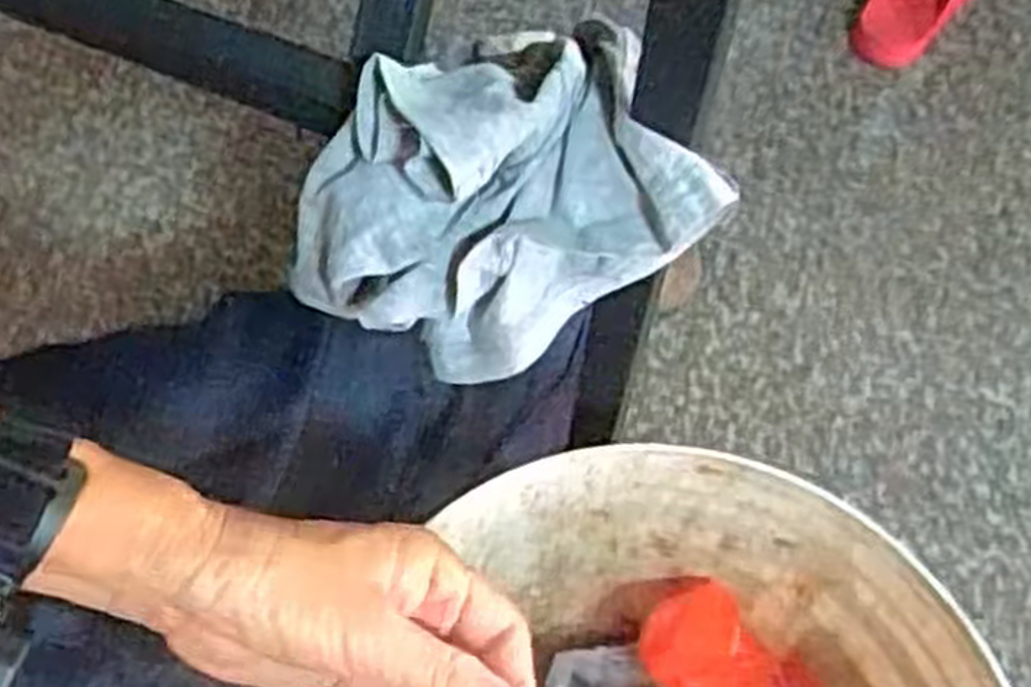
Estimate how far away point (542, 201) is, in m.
0.394
